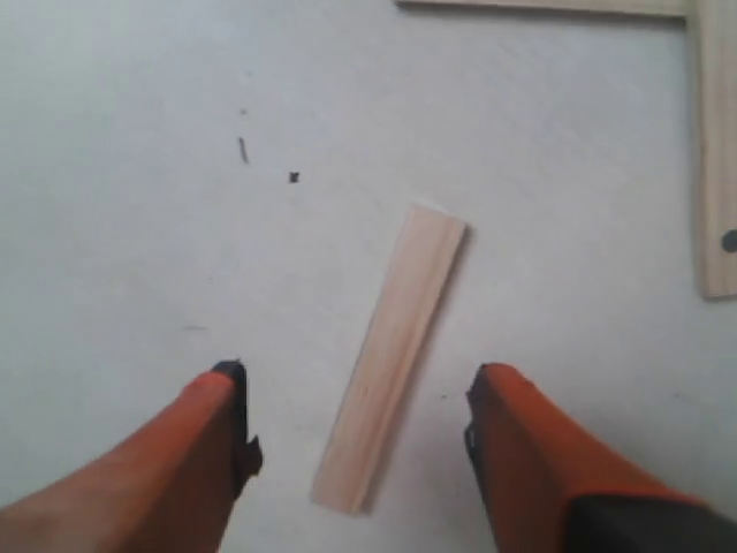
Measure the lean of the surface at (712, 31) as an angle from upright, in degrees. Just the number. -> 85
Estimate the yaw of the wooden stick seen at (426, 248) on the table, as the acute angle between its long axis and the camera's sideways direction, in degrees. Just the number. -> 72
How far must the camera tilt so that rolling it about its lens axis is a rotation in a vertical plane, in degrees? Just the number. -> 77
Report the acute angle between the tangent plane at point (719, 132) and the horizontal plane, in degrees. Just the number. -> 19
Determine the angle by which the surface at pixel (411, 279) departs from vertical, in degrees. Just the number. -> 71
